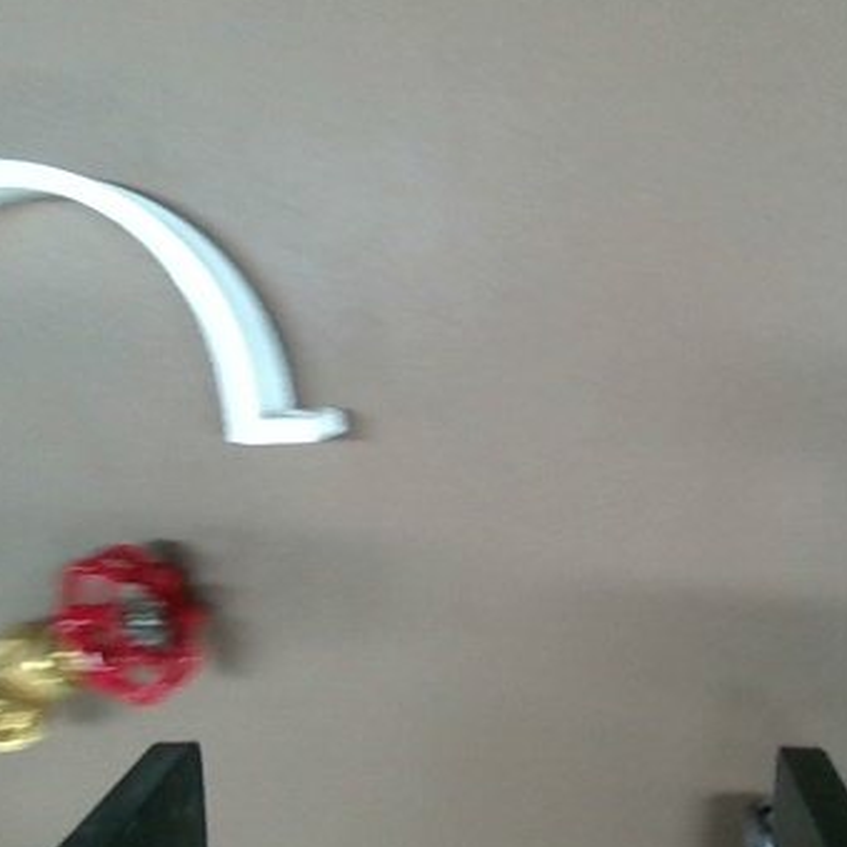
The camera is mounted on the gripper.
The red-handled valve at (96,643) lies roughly 0.171 meters from the fingertips.
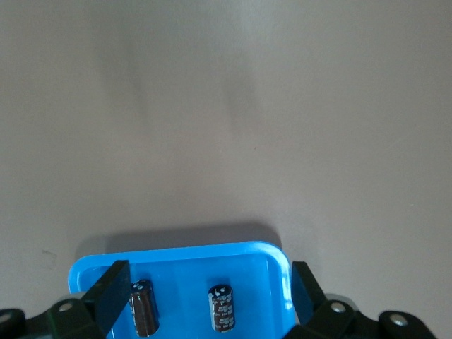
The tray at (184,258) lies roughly 0.156 meters from the fingertips.
